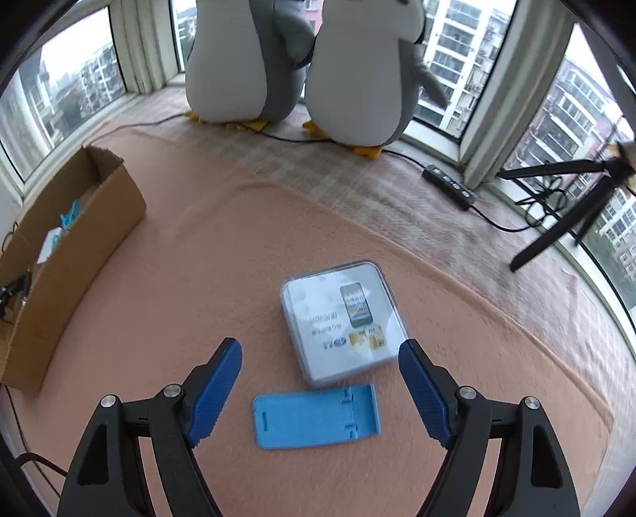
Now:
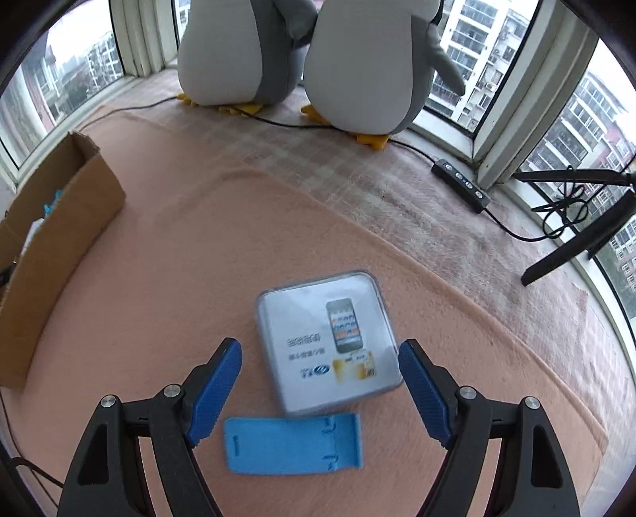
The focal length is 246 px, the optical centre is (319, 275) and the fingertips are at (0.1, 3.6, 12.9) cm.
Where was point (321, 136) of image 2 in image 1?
[322, 149]
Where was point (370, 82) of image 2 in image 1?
[364, 100]
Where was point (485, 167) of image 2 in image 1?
[471, 168]
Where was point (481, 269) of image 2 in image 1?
[472, 258]
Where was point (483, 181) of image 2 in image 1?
[469, 181]
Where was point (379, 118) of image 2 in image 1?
[373, 130]
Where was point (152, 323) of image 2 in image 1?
[180, 317]
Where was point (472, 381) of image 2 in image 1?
[469, 358]
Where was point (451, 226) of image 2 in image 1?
[441, 223]
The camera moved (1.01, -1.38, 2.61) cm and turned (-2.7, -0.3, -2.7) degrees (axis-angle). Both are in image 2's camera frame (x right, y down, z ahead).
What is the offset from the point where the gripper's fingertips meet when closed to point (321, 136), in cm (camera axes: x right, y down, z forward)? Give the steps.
In image 1: (322, 149)
Lens distortion: too large to triangulate
Depth ~ 22.6 cm
Right of the camera ~ 0.3 cm
Down from the camera ~ -14.4 cm
Offset = (right, down, depth) - fingertips = (0.3, -14.4, 22.6) - (0.1, 3.6, 12.9) = (0.2, -18.0, 9.7) cm
Between the fingers? no
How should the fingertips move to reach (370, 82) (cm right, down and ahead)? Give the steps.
In image 1: (364, 100)
Lens distortion: too large to triangulate
Depth ~ 15.7 cm
Right of the camera ~ 4.4 cm
Down from the camera ~ -16.3 cm
Offset = (right, down, depth) - fingertips = (4.4, -16.3, 15.7) - (0.1, 3.6, 12.9) = (4.3, -19.9, 2.8) cm
Between the fingers? no
